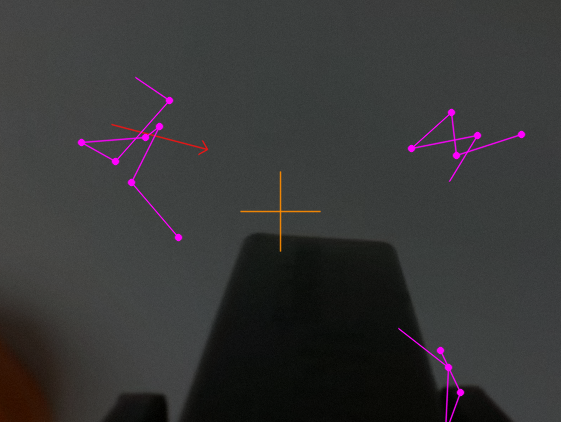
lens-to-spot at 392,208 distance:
0.275 m
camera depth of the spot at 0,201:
0.268 m
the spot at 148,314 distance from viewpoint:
0.277 m
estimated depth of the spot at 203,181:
0.270 m
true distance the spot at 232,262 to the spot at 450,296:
0.073 m
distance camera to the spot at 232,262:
0.275 m
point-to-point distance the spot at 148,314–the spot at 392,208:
0.086 m
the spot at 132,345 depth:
0.278 m
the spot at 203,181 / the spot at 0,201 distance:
0.064 m
